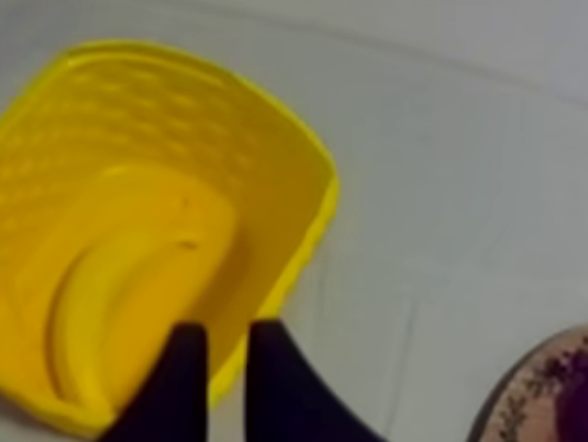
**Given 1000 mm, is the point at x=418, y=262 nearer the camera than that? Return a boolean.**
True

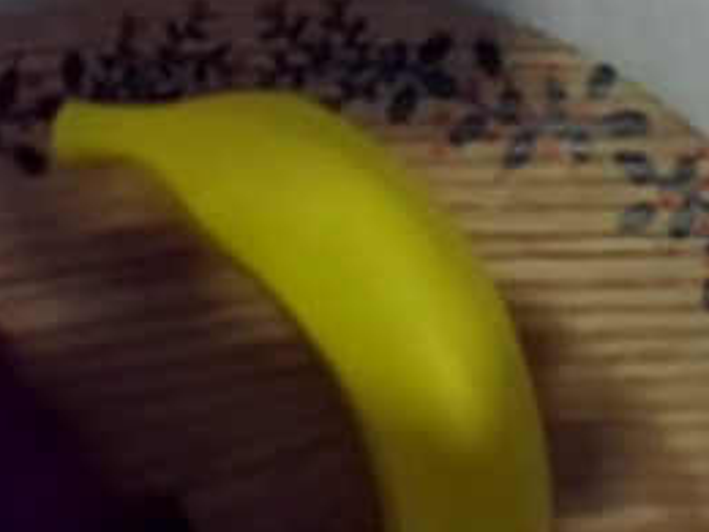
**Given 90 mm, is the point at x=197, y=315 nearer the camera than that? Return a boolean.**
False

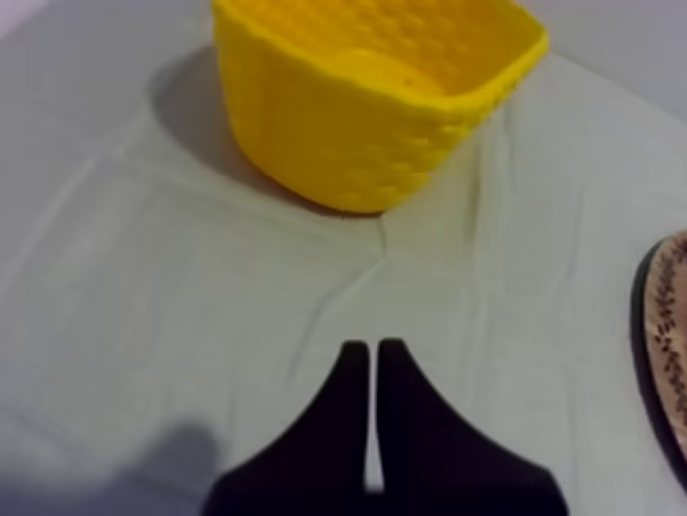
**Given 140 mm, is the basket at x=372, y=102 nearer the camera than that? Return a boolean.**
False

